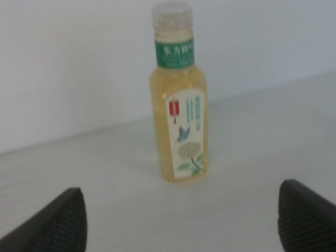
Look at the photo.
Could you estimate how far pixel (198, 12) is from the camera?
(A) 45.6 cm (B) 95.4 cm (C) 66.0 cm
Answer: A
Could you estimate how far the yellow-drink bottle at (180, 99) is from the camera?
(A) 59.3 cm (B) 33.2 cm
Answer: B
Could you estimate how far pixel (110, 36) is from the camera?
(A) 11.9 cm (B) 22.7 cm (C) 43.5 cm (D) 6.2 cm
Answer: C
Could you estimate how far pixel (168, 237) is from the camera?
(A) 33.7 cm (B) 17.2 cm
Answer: A
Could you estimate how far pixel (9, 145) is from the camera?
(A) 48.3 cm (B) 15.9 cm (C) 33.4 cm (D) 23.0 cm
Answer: A
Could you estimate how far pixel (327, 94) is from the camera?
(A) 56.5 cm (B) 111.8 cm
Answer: A
